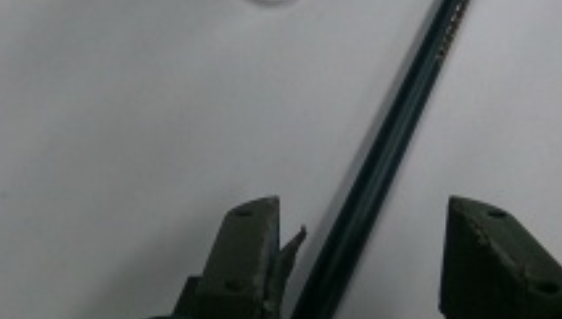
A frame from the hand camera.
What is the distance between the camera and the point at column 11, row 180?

13.2 centimetres.

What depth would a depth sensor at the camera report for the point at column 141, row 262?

12.7 centimetres.

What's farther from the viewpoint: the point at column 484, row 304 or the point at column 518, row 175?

The point at column 518, row 175.

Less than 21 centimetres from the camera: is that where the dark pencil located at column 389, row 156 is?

Yes.

